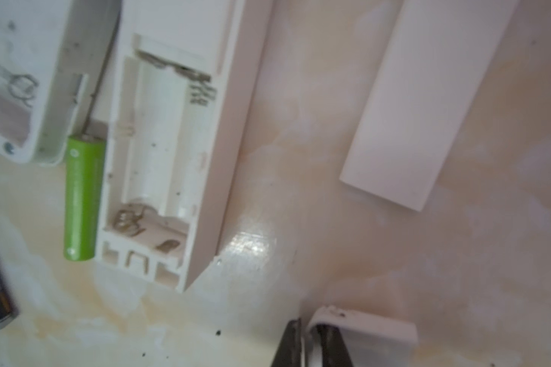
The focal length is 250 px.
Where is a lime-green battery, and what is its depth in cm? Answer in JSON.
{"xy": [85, 147], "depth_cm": 8.4}
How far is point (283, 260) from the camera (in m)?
0.095
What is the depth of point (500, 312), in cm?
9.1
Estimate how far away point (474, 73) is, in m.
0.072
